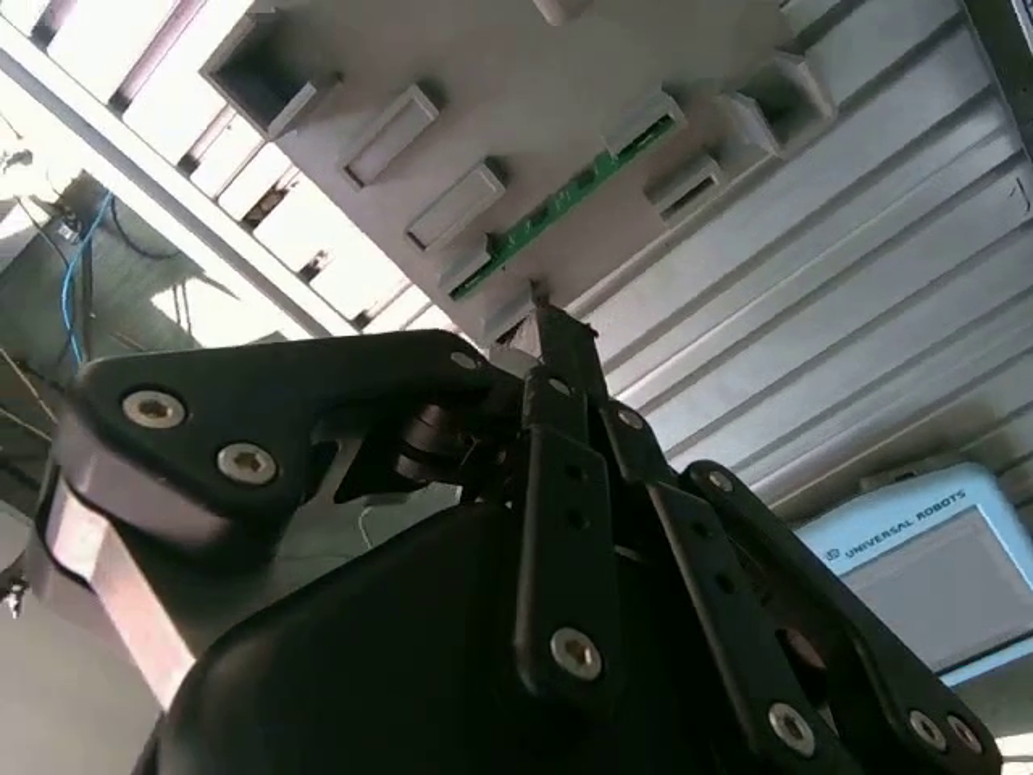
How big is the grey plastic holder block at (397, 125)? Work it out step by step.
Physical span ≈ 5.5 cm
Opposite edges: (347, 177), (426, 97)
Apparent span = √((426 − 347)² + (177 − 97)²) = 112 px
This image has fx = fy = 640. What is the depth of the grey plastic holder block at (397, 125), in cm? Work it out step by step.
Distance from the camera = focal length × physical span / apparent span = 640 × 5.5 / 112 = 31.4 cm
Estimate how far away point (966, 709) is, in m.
0.091
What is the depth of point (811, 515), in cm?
44.4
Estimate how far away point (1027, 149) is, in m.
0.314
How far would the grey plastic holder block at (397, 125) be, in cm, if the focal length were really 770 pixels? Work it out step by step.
Distance from the camera = focal length × physical span / apparent span = 770 × 5.5 / 112 = 37.8 cm
